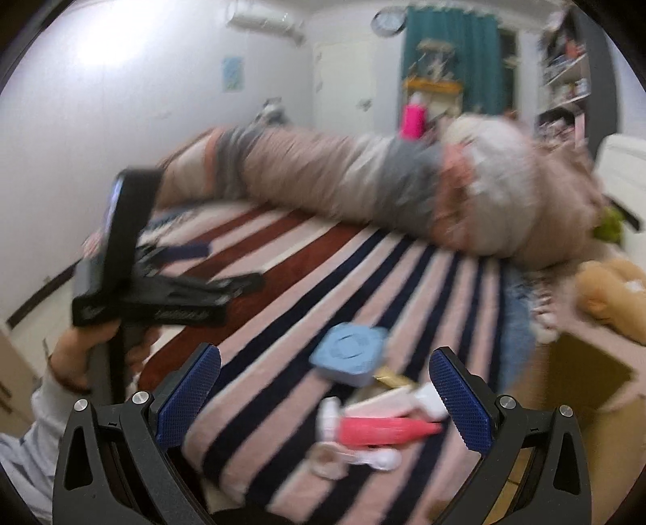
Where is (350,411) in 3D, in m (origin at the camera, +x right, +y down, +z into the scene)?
(0.033, 0.158, 0.259)

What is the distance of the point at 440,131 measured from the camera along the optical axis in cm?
197.4

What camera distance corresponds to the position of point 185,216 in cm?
74.3

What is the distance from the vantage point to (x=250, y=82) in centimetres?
205.5

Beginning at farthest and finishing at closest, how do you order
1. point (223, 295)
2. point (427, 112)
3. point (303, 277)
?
1. point (427, 112)
2. point (303, 277)
3. point (223, 295)

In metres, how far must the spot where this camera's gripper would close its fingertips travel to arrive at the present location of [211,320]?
0.085

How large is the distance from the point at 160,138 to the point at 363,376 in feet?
7.879

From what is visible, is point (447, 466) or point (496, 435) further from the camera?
point (447, 466)

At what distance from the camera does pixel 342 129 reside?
2.955 metres

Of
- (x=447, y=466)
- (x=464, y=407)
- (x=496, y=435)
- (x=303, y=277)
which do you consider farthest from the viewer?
(x=303, y=277)

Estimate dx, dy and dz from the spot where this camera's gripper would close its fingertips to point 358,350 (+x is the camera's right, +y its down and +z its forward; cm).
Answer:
(4.4, 5.8, 17.5)

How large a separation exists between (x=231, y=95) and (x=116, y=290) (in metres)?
2.774

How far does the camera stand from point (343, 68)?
2420 millimetres

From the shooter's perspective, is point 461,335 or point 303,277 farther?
point 303,277

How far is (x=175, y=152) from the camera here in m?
0.724

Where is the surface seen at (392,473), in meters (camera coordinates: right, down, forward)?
(0.077, 0.218, 0.201)

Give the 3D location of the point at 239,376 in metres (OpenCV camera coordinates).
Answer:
(-0.113, 0.137, 0.307)

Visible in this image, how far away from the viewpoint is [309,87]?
9.010 ft

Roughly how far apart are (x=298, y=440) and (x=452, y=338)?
284 mm

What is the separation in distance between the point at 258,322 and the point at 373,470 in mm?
280

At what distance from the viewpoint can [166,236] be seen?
63.6 cm

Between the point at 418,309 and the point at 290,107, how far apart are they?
3.225m

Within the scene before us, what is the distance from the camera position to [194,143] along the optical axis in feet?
2.352

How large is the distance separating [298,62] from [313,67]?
12.02 inches

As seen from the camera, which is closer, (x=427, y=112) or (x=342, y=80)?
(x=427, y=112)

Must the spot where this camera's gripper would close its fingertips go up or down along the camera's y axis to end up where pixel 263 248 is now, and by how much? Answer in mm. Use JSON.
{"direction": "up", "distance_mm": 101}

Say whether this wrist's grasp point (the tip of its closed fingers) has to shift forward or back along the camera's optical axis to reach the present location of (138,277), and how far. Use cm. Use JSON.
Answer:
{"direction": "forward", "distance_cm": 2.1}
